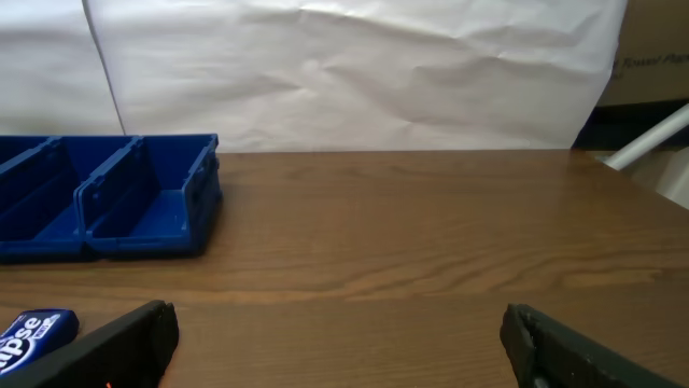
As shown by the wrist cam, the gripper reaches the blue packet in aim by moving down.
In the pointing direction, the distance still to close between the jaws and the blue tray at (x=118, y=194) is 10 in.
For the fingertips to be even with the blue packet, the arm must advance 4 in.
